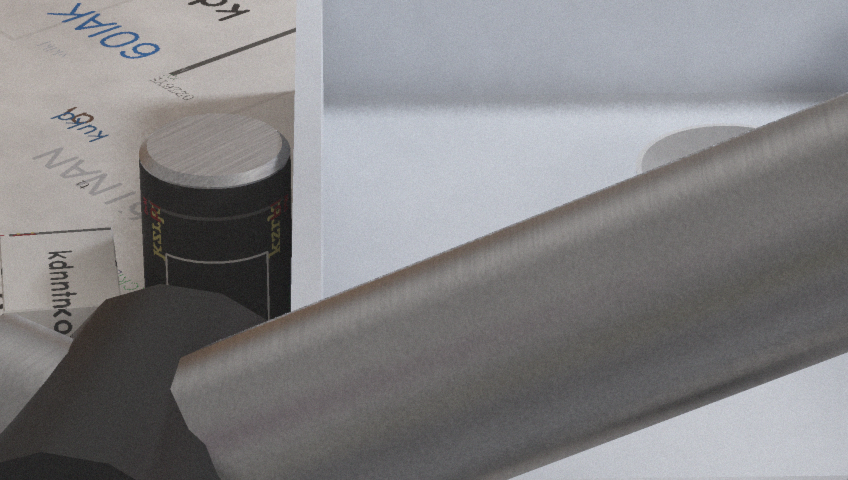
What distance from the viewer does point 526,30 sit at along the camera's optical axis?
1.731m

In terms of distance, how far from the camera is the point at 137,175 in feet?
5.467

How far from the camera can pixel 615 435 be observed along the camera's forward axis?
92.7cm

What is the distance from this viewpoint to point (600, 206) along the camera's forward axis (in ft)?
3.000

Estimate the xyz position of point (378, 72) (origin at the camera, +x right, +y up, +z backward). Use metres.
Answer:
(-0.026, 0.097, -1.741)

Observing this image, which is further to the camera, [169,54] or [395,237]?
[169,54]

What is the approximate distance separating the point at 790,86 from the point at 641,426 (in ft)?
2.802

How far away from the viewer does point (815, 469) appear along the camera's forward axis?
1.410 meters

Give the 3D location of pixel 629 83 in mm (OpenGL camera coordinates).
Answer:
(120, 91, -1750)

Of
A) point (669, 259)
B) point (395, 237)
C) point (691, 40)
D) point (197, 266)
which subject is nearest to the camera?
point (669, 259)

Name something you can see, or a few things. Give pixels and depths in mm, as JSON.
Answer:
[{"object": "can", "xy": [219, 209], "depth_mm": 1439}]

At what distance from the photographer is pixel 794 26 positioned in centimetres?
173.5

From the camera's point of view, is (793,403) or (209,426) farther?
(793,403)

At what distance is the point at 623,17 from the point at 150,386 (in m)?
0.834

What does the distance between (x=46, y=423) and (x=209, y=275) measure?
53.3 centimetres

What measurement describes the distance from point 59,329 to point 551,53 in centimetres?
41.8

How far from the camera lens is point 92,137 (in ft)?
5.597

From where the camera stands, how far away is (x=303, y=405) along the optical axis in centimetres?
92.0
